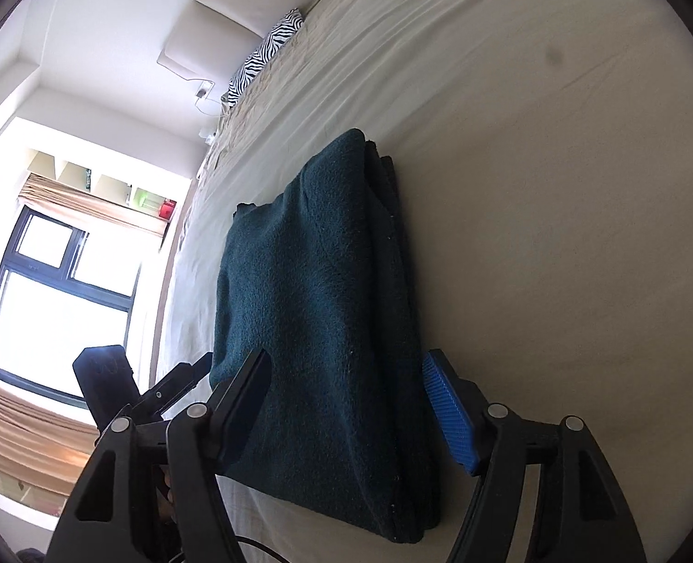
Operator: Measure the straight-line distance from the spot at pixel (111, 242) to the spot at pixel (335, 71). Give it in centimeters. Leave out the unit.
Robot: 263.4
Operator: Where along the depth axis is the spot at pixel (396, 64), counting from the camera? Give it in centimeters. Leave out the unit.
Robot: 23.2
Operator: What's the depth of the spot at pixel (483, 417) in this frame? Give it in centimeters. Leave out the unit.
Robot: 7.2
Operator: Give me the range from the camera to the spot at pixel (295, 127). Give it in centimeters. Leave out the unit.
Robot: 38.1
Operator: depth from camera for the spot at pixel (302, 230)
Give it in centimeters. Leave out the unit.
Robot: 20.3
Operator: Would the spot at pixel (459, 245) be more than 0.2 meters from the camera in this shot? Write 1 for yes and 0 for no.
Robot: 0
